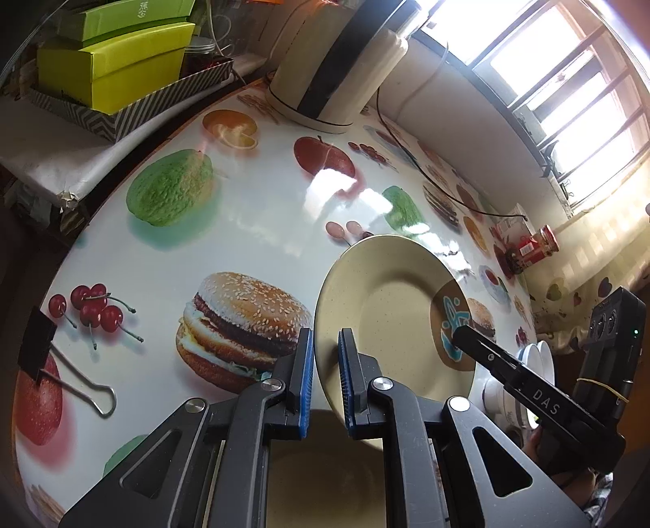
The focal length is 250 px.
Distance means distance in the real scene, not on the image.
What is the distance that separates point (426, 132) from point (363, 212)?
38.8 cm

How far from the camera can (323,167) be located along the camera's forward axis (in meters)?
0.272

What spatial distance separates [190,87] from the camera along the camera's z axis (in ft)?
0.720

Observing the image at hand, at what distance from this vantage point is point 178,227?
0.167 meters

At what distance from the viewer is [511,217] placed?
1.531 feet

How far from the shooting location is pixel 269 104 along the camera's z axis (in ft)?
0.949

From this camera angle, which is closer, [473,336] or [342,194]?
[473,336]

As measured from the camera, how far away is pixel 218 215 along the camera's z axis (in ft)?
0.615

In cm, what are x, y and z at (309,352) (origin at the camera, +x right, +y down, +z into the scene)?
(-0.6, 3.4, 10.1)

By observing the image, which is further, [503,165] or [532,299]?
[532,299]

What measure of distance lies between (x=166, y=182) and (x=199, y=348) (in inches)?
5.56

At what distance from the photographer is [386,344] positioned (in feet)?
0.484

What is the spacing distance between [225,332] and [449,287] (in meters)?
0.172

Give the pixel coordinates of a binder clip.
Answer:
[53, 361]

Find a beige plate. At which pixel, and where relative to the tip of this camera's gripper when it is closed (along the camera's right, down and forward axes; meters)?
(389, 316), offset (0.043, -0.006, 0.024)

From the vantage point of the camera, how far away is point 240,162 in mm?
219

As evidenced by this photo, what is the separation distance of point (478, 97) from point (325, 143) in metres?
0.406

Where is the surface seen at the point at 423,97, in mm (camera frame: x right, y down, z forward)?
(217, -381, 412)

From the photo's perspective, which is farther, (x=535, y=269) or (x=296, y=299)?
(x=535, y=269)
